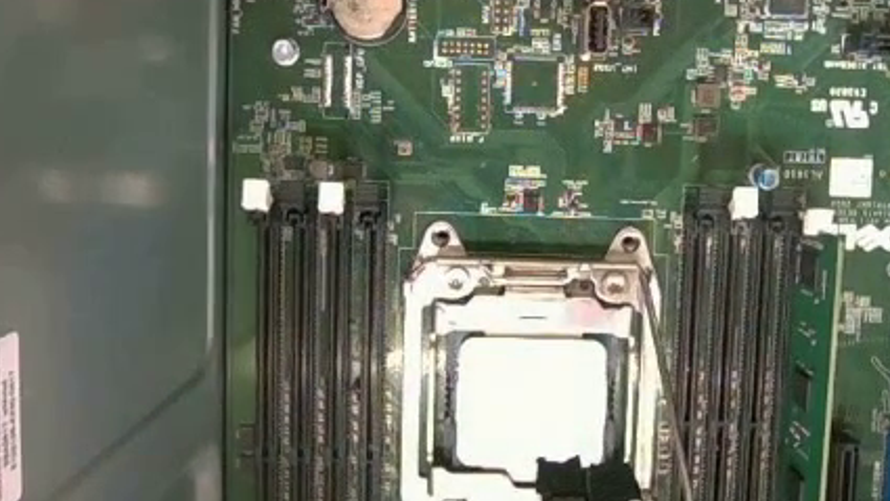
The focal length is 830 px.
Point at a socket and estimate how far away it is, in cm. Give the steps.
Pixel: (522, 281)
Edge pixels: (401, 389), (662, 389)
Apparent size = 662 - 401 = 261 px
Actual size ≈ 8.0 cm
Distance = focal length · actual size / apparent size = 830 · 8.0 / 261 = 25.4 cm
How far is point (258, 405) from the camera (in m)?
0.245
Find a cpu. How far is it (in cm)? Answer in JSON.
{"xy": [530, 403], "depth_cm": 24.5}
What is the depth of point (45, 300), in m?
0.152
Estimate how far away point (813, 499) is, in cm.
23.0
